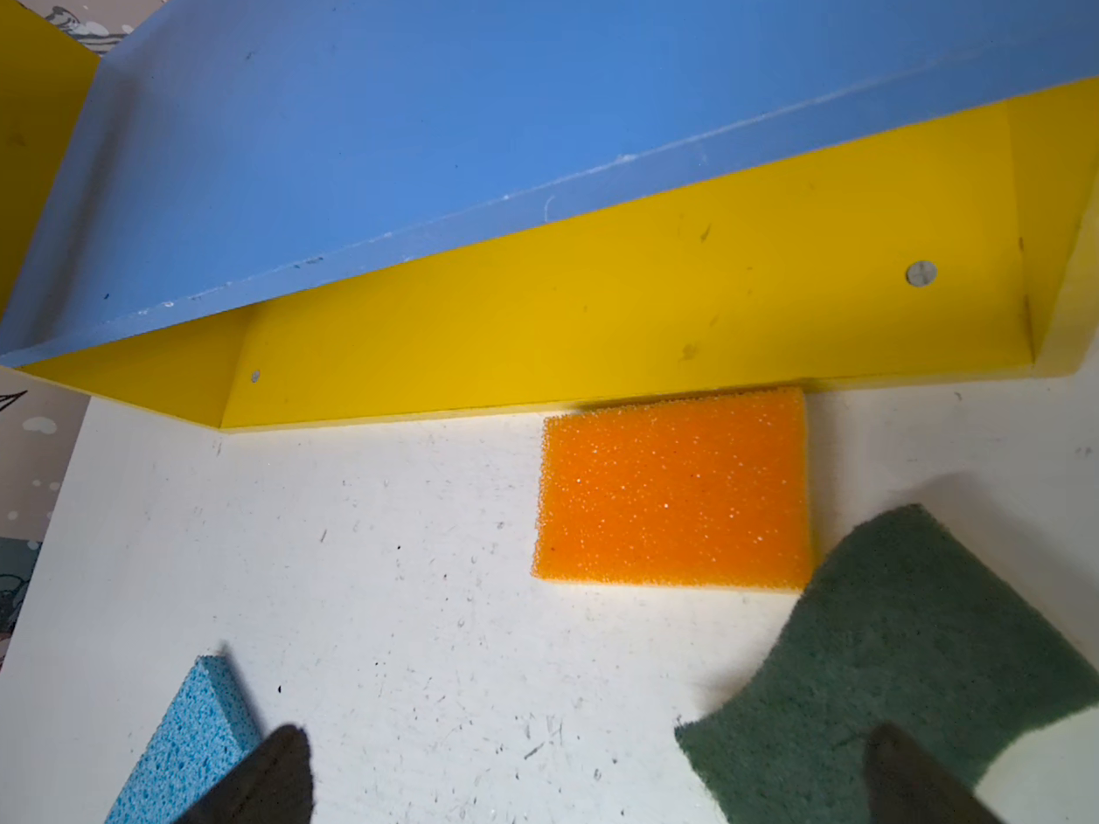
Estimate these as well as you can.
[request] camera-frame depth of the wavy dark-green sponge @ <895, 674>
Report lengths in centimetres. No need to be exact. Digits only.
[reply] 18
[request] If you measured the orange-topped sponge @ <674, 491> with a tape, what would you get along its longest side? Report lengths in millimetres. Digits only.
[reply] 113
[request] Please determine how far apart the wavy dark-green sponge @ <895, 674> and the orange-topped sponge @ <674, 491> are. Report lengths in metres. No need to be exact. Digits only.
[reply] 0.09
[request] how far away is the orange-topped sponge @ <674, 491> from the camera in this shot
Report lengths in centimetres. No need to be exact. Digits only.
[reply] 23
